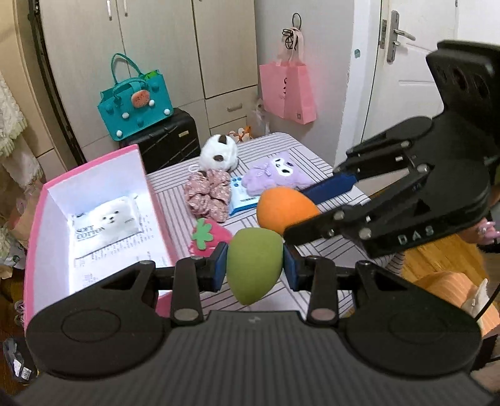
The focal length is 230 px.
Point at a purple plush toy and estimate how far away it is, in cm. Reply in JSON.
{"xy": [275, 171], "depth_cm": 40.0}
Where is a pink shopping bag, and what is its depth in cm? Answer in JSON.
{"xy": [287, 92], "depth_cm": 99.8}
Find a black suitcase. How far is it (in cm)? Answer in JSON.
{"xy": [167, 143], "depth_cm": 96.2}
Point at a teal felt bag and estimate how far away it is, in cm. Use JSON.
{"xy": [137, 102], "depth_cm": 80.2}
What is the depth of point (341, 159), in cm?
102.1
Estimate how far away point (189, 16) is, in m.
0.848
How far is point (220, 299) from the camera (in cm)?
28.3
